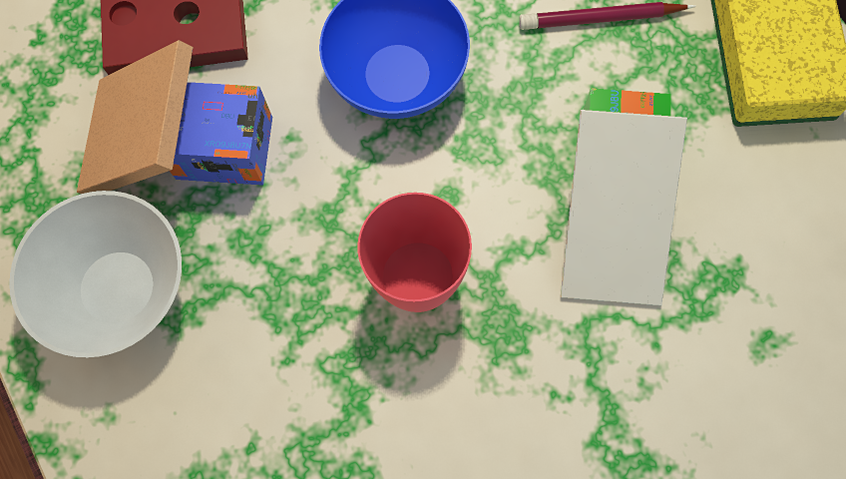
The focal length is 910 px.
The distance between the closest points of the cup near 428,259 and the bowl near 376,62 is 2.6 in.
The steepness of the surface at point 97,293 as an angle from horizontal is 0 deg.
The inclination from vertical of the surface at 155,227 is 33 deg.
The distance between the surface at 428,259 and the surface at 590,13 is 8.0 in.
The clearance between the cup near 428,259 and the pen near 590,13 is 6.3 in.
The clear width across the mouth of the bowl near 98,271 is 3.8 in.
